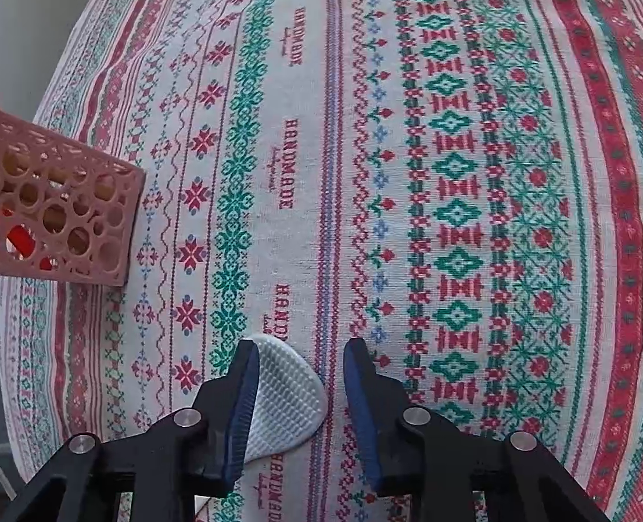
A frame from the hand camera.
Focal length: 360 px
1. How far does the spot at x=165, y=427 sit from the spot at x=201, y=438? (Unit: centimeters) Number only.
0.9
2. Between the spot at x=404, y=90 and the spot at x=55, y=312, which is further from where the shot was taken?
spot at x=55, y=312
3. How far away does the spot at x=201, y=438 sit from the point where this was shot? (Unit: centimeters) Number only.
7.2
